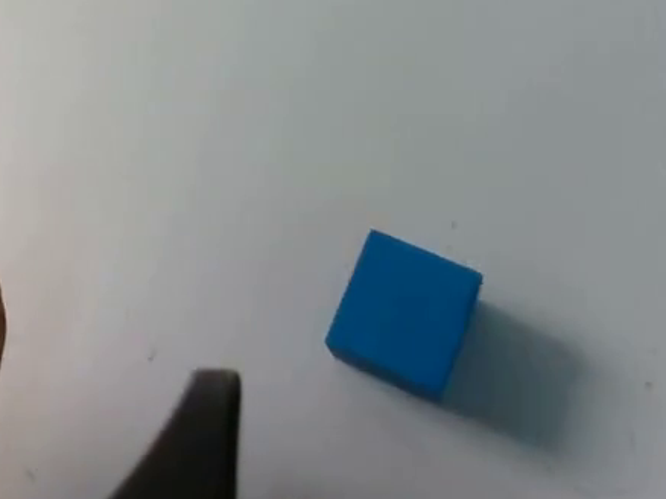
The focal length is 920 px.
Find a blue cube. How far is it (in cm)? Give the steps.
Pixel: (403, 311)
Edges: (343, 291), (463, 340)
Apparent span = sqrt((463 - 343)^2 + (340 - 291)^2) = 130 px
True span ≈ 4.9 cm
Distance = focal length * true span / apparent span = 920 * 4.9 / 130 = 34.7 cm
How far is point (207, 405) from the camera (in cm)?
10.3
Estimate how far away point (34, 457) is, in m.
0.413
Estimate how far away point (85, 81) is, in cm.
47.3
